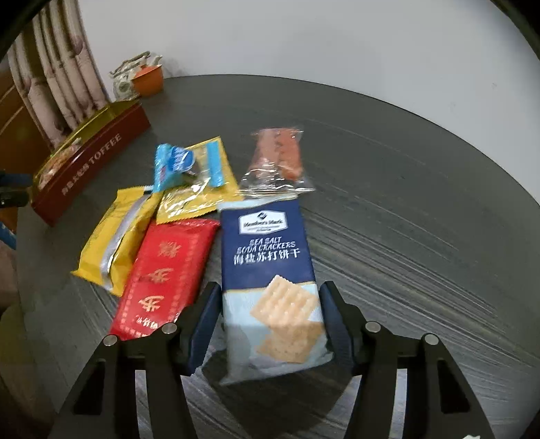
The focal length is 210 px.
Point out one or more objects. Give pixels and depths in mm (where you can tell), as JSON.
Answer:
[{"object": "clear sausage pack", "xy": [279, 156]}, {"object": "red packet", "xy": [163, 277], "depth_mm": 123}, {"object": "blue soda cracker pack", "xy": [271, 266], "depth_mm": 113}, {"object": "small blue candy", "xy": [170, 164], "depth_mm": 155}]

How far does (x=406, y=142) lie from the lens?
217 mm

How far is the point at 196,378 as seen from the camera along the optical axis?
0.316ft

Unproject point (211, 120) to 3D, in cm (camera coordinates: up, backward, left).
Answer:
(13.9, -26.8, 8.2)

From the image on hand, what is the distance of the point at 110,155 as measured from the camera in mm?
247

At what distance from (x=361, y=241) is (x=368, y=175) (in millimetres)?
74

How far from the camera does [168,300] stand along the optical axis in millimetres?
113

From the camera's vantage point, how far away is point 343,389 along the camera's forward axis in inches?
3.48

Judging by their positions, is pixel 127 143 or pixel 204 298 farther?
pixel 127 143

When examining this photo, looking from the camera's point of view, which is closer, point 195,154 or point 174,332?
point 174,332

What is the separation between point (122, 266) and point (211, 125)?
0.689 feet

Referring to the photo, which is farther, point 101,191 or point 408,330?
point 101,191

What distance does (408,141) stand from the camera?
21.9cm

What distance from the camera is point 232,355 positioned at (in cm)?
8.6

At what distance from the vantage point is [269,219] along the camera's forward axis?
0.135 metres

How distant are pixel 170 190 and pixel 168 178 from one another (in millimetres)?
14

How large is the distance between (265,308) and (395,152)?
0.710 ft

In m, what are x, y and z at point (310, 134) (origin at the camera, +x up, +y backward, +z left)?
(0.096, -0.226, -0.045)
